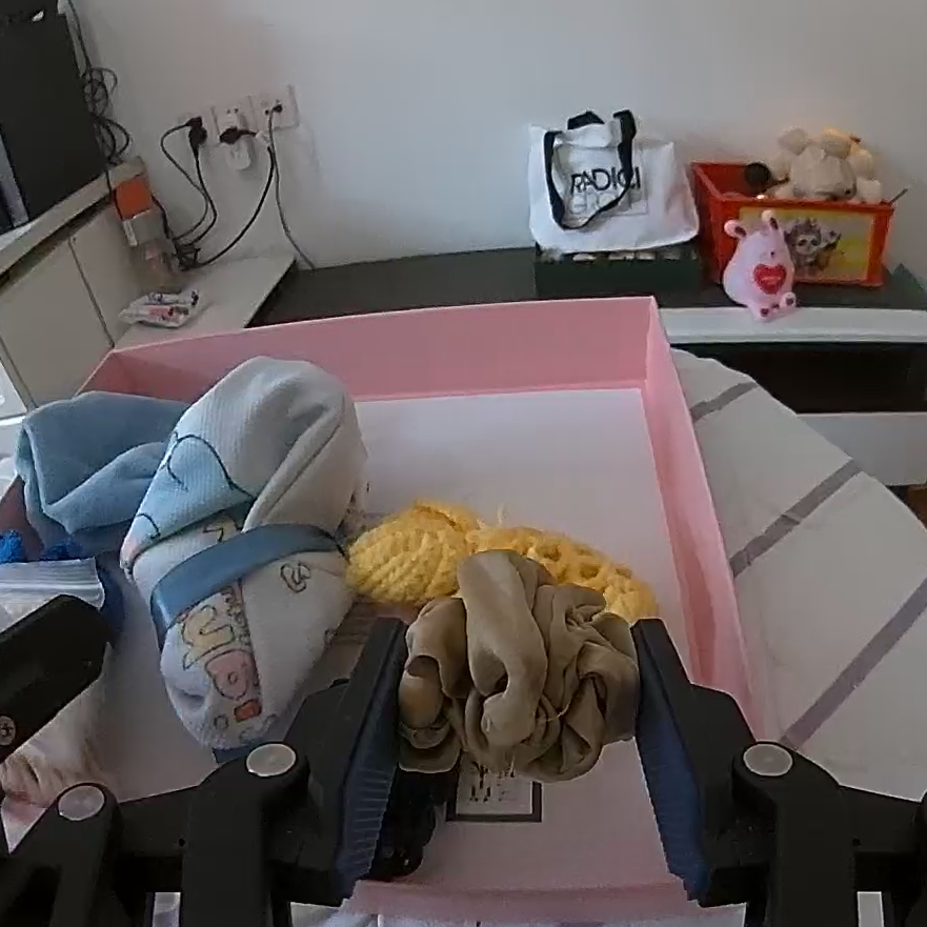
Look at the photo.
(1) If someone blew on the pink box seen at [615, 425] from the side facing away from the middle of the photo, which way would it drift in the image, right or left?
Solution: Left.
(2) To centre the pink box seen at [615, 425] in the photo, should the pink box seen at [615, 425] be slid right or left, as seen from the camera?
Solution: Left.
